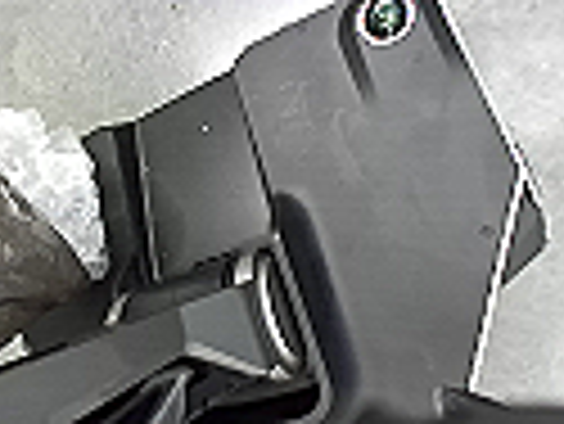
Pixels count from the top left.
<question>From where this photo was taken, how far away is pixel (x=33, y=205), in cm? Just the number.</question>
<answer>40.0</answer>
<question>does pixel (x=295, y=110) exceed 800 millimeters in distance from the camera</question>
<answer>Nope</answer>
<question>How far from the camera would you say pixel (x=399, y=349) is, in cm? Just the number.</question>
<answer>37.7</answer>
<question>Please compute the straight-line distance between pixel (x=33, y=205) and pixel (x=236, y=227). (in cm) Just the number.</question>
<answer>21.9</answer>
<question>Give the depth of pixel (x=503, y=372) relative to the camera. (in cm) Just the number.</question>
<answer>62.7</answer>
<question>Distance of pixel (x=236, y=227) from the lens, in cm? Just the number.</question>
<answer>48.8</answer>
